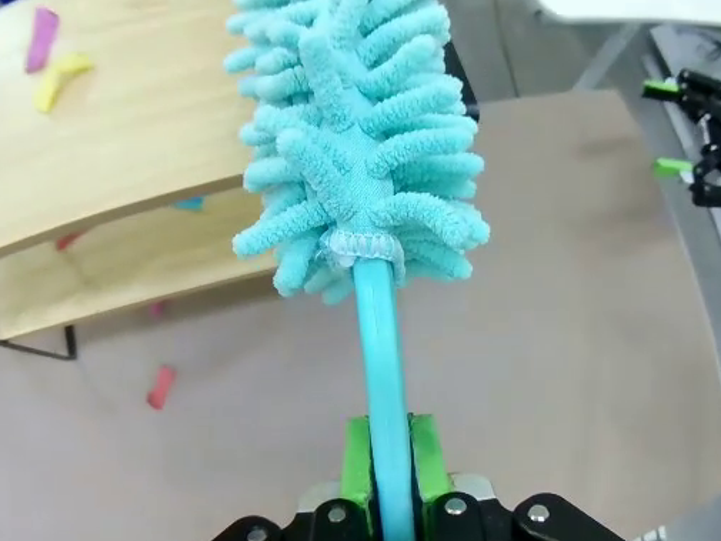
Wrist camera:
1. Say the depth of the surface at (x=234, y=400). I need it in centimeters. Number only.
55.3
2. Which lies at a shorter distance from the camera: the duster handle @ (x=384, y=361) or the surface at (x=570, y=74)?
duster handle @ (x=384, y=361)
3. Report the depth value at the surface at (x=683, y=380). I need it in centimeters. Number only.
58.5
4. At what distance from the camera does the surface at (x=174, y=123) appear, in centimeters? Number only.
26.0
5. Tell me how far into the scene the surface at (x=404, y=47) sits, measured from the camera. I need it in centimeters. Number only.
11.5
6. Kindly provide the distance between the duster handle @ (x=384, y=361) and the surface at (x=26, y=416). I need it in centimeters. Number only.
60.9
